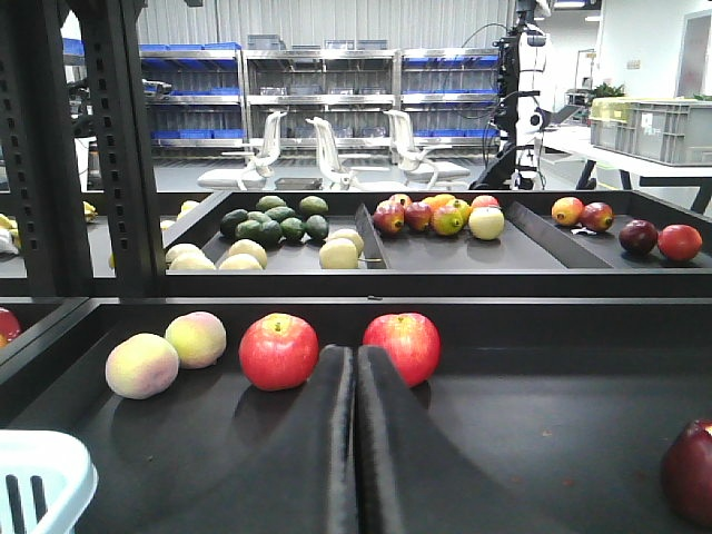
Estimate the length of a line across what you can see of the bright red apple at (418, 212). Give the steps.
Real span ≈ 7.4 cm
Opposite edges: (418, 201), (418, 230)
Apparent span = 230 - 201 = 29 px
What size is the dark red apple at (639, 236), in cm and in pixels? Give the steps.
Real span ≈ 7.6 cm
Opposite edges: (626, 250), (652, 224)
Apparent span = sqrt((652 - 626)^2 + (250 - 224)^2) = 37 px
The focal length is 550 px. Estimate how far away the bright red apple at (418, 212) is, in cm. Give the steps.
Depth = focal length * real span / apparent span = 550 * 7.4 / 29 = 140.3 cm
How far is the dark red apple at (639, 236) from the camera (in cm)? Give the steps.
Depth = focal length * real span / apparent span = 550 * 7.6 / 37 = 113.0 cm
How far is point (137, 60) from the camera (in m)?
0.783
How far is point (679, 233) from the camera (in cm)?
112.9
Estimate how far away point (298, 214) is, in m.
1.564
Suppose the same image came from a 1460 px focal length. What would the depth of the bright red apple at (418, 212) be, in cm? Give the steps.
Depth = focal length * real span / apparent span = 1460 * 7.4 / 29 = 372.6 cm
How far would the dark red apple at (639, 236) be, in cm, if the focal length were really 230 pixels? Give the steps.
Depth = focal length * real span / apparent span = 230 * 7.6 / 37 = 47.2 cm
